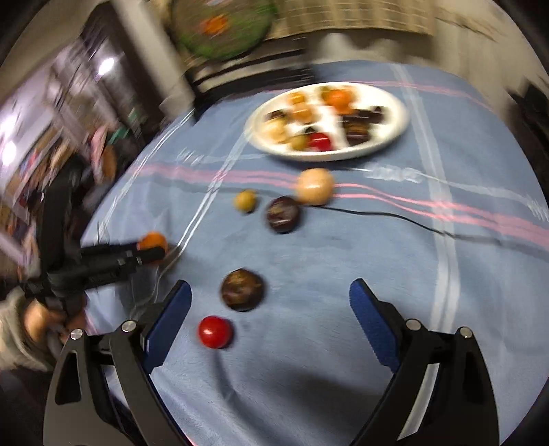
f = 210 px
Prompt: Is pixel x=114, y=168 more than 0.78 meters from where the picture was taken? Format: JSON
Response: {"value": true}

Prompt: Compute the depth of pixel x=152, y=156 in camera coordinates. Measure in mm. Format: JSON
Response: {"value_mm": 471}

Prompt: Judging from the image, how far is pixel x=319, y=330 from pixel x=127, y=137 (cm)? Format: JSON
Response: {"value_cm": 216.1}

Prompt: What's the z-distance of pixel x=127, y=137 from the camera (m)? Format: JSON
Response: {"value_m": 1.521}

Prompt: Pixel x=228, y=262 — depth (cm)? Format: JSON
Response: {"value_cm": 23.1}

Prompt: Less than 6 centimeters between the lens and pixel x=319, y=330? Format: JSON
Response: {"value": false}

